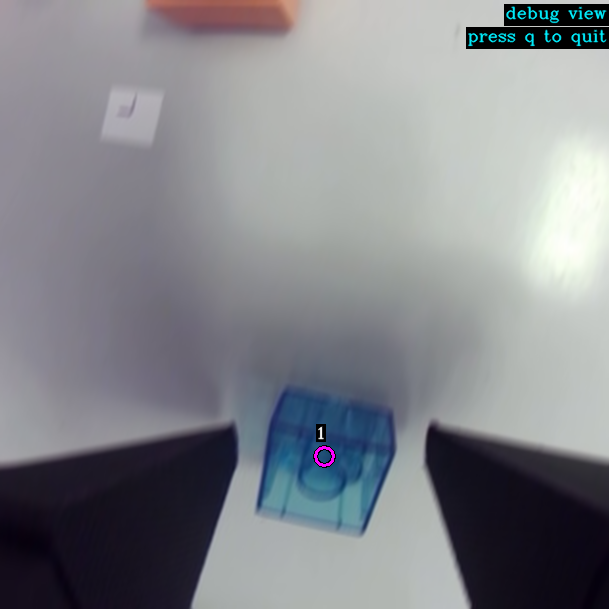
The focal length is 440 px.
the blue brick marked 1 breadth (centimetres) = 3.2
